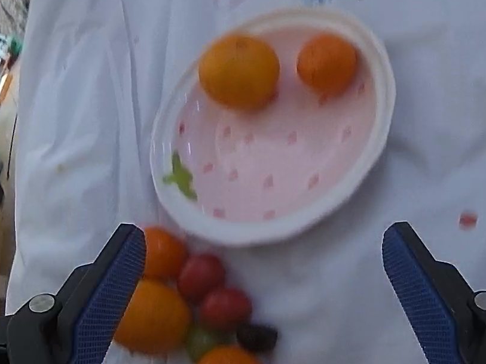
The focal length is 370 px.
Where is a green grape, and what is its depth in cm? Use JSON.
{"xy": [201, 342], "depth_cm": 21.0}
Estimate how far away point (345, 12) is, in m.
0.291
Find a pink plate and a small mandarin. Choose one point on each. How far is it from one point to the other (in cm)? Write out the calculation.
Pink plate: at (338, 187), depth: about 21.4 cm
Small mandarin: at (327, 64), depth: about 24.9 cm
Offset across the image: about 7.9 cm
Depth offset = 24.9 - 21.4 = 3.5 cm
Total distance = sqrt(offset across the image^2 + depth offset^2) = sqrt(7.9^2 + 3.5^2) = 8.6 cm
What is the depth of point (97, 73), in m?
0.397
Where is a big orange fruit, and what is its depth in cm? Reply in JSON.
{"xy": [153, 317], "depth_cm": 20.7}
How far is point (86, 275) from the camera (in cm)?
8.2
